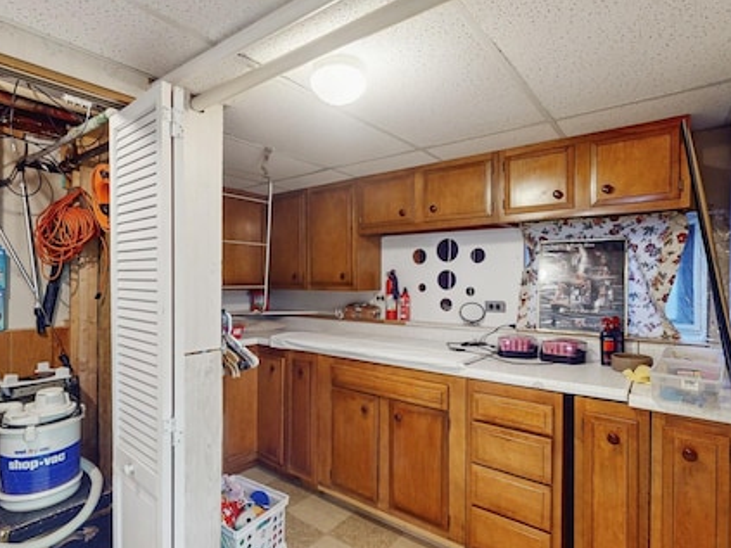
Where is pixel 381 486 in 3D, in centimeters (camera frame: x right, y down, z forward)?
(7, 122, 233)

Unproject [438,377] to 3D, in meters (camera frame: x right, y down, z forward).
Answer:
(0.36, 0.54, 2.13)

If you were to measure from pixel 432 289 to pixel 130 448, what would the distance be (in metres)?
2.04

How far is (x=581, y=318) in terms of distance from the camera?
2352 millimetres

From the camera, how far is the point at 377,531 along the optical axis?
89.2 inches

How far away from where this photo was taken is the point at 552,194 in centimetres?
219

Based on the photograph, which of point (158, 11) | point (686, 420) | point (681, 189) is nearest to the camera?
point (158, 11)

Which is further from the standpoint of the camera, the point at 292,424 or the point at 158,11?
the point at 292,424

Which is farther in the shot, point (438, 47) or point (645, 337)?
point (645, 337)

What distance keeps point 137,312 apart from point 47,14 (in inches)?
35.5

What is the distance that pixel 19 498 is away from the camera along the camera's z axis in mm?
1497

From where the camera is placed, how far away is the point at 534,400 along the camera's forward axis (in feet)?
6.09

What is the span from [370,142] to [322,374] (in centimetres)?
143

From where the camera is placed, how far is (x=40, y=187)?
207cm

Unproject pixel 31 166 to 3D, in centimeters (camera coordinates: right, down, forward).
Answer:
(-177, -57, 200)

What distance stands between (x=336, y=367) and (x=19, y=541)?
1.62 metres

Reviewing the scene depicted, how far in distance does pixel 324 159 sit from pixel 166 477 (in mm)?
1878

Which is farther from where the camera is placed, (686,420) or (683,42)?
(686,420)

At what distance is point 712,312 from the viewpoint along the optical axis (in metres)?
2.06

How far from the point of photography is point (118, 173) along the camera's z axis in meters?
1.42

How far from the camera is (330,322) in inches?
127

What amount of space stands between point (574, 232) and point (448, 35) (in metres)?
1.56

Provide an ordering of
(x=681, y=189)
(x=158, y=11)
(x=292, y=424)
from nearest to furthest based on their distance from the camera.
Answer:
(x=158, y=11), (x=681, y=189), (x=292, y=424)
